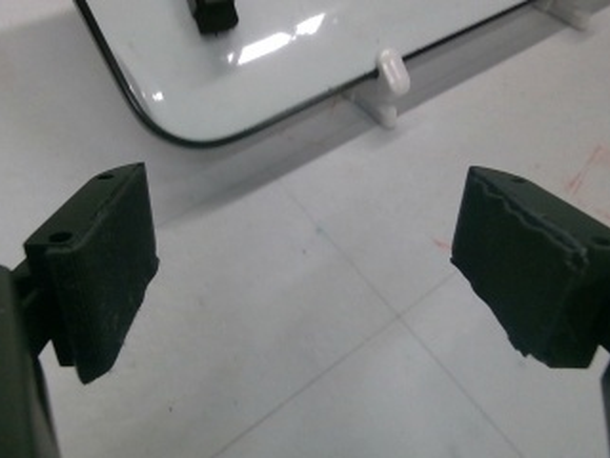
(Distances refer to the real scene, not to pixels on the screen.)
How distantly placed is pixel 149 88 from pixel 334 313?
115mm

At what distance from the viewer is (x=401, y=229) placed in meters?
0.19

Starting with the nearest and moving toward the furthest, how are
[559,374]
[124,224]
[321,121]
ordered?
[124,224]
[559,374]
[321,121]

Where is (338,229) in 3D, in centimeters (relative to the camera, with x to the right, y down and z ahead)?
(1.5, 0.0, 18.8)

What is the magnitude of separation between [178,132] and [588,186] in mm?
198

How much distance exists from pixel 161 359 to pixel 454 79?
221 millimetres

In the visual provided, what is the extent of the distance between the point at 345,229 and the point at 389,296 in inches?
1.40

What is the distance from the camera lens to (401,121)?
0.23 m

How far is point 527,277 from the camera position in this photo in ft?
0.28

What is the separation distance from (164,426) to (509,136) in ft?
0.71

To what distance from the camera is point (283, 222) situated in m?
0.19

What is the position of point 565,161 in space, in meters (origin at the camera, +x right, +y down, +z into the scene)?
(0.134, -0.035, 0.220)

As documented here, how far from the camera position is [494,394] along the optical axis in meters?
0.15

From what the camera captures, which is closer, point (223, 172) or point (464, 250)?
point (464, 250)

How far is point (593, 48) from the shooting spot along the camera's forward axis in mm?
275

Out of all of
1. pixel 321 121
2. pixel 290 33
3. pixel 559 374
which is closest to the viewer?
pixel 559 374

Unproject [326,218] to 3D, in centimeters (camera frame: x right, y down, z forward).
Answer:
(1.0, -0.5, 19.1)

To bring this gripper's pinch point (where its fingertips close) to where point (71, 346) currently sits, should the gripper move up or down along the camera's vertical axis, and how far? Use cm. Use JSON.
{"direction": "down", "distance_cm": 2.6}

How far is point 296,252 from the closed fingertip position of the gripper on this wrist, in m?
0.07

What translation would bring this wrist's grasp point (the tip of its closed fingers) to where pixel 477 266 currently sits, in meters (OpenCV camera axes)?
(0.043, 0.013, -0.006)

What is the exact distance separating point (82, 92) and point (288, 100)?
0.416 feet

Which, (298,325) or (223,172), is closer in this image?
(298,325)

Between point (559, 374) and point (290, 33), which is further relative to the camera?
point (290, 33)

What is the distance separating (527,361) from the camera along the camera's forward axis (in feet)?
0.53

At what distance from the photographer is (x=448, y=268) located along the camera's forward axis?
0.18m

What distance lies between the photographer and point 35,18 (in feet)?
0.85

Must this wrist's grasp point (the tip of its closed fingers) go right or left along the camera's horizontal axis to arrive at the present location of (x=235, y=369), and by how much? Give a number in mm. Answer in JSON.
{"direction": "left", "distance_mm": 24}
